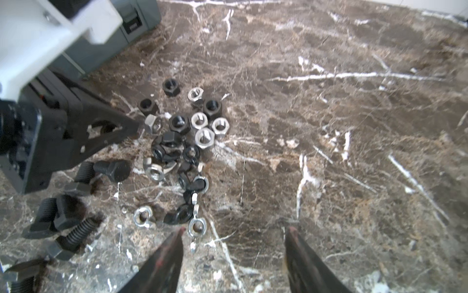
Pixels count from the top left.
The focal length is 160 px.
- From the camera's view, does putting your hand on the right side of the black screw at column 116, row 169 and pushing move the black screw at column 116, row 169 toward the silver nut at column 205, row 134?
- No
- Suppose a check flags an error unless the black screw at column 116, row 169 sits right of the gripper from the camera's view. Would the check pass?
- No
